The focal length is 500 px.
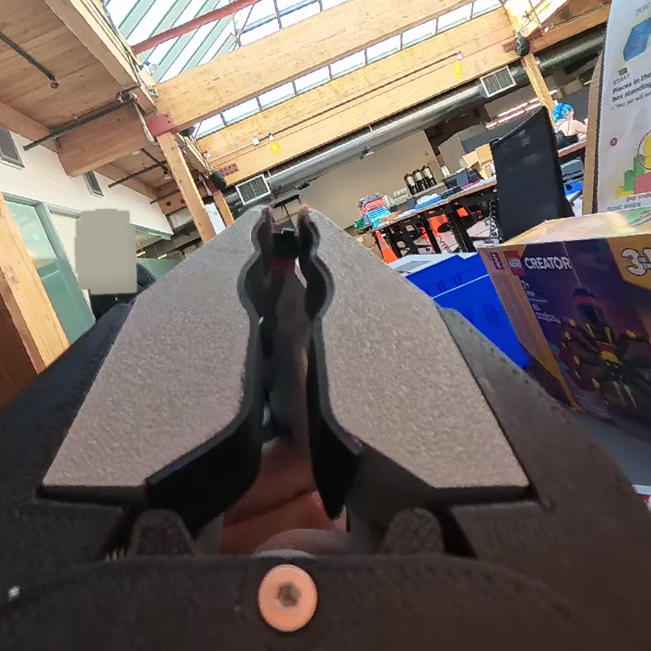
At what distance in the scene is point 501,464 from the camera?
0.073 meters

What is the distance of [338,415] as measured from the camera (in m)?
0.077

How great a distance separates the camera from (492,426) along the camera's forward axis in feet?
0.255

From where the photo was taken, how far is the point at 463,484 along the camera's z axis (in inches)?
2.75

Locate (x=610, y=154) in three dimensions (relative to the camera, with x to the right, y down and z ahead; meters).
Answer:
(0.228, -0.143, 0.407)

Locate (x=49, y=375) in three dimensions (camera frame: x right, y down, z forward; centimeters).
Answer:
(-4.5, 0.8, 7.8)

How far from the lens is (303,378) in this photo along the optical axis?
0.191 metres

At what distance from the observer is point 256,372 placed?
0.083m

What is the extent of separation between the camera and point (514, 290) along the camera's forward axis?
15.81 inches

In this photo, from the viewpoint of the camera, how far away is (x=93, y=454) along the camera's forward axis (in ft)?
0.225

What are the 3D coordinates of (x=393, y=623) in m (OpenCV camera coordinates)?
(0.006, 0.028, 0.053)

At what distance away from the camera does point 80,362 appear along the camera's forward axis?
81 millimetres
